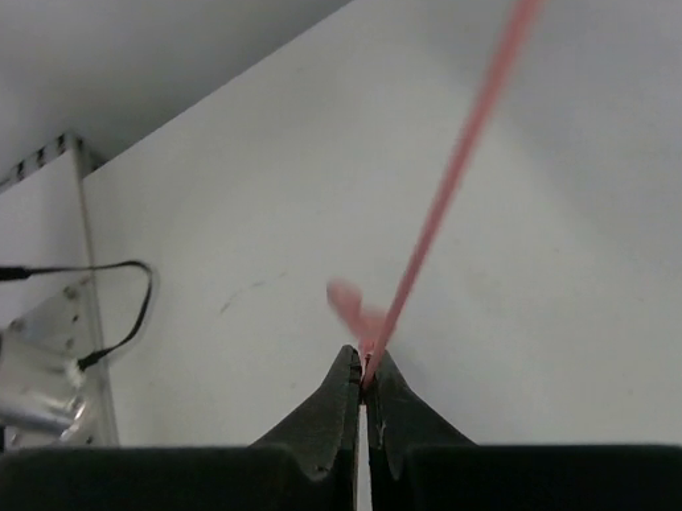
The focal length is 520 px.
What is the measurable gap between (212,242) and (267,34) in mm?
329

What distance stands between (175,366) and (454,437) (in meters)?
0.361

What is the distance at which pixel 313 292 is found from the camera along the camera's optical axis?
0.390 meters

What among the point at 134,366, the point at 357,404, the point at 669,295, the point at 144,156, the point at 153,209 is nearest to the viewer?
the point at 357,404

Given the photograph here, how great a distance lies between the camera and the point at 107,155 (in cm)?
69.2

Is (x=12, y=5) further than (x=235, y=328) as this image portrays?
Yes

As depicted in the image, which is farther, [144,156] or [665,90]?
[144,156]

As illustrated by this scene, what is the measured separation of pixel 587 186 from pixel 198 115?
389 millimetres

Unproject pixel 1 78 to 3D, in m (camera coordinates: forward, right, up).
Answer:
(0.586, -0.366, 0.191)

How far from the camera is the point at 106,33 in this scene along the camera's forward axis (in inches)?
23.30

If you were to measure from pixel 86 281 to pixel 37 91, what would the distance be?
26.5 centimetres

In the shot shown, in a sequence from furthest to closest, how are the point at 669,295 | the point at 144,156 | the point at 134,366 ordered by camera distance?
the point at 144,156, the point at 134,366, the point at 669,295

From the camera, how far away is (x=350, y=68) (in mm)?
495

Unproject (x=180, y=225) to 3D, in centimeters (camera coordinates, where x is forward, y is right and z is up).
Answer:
(48.3, -14.7, 2.7)

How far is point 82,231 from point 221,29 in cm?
29.0

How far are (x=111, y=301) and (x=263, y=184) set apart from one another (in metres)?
0.171

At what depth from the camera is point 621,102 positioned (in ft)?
1.196

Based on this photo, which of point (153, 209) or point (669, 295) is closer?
point (669, 295)

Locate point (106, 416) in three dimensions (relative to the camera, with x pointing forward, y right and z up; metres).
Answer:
(0.403, -0.182, -0.125)

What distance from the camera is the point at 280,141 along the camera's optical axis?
1.588 ft

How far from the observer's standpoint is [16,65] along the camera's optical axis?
582 mm

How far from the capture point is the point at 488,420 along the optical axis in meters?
0.297

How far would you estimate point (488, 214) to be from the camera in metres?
0.364
